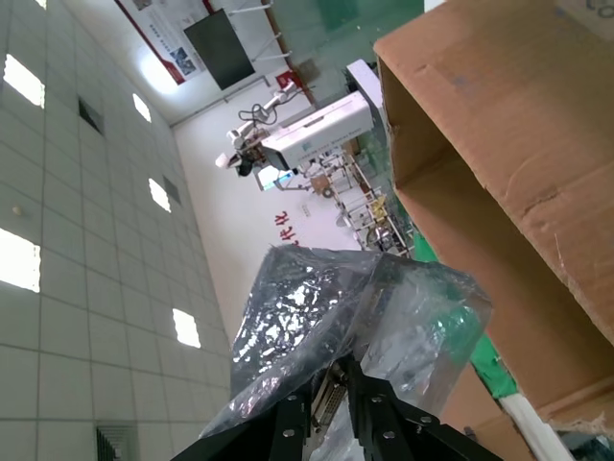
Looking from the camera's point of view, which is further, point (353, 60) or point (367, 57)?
point (353, 60)

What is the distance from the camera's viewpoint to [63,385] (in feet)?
11.143

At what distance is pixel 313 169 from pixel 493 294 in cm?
603.1

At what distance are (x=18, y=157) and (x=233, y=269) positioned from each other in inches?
152.36

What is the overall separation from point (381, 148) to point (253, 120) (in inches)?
80.13

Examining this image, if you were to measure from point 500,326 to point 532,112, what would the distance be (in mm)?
270

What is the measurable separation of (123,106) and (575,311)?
8.016 meters

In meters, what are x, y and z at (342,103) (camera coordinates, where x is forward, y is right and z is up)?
(3.003, 0.263, 1.038)

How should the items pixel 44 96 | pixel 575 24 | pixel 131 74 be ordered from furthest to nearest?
pixel 131 74, pixel 44 96, pixel 575 24

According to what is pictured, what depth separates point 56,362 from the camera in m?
3.426

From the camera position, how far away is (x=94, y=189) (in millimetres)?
5106

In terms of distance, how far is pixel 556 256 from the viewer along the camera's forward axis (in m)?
0.191

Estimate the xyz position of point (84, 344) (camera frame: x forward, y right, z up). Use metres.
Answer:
(3.825, -2.304, -1.142)

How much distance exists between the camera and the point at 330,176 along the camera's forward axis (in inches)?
242.88

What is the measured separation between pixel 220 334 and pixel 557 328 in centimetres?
668.2

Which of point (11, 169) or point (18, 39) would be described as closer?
point (11, 169)

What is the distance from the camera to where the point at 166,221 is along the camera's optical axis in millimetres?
6596

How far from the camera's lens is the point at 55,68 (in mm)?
5477

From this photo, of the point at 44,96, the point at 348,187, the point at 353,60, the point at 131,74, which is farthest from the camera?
the point at 131,74

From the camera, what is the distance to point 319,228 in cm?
693.3

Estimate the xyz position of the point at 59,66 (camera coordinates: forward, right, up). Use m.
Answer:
(5.595, -3.752, 2.505)

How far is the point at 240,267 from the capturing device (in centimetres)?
715.7
